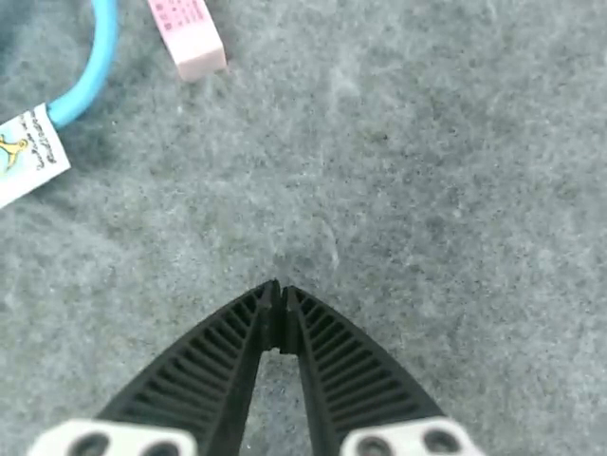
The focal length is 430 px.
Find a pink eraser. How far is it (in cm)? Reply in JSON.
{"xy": [186, 37], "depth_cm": 13.0}
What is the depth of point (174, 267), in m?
0.135
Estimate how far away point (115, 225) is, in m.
0.134
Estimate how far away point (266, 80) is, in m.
0.142
